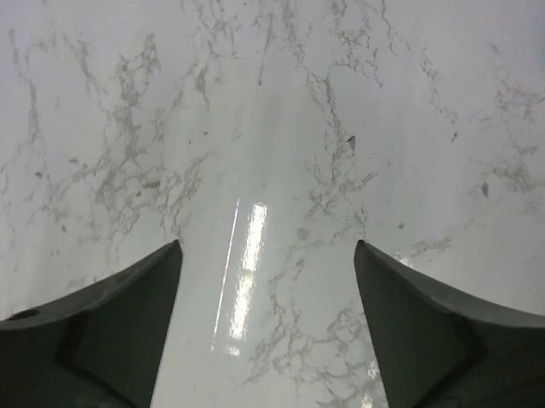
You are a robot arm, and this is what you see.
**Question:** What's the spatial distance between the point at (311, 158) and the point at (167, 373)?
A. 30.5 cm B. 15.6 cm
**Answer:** A

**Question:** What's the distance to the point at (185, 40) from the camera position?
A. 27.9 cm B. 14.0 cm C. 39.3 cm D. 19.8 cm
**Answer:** C

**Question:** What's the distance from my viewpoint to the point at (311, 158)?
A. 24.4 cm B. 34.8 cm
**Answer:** B

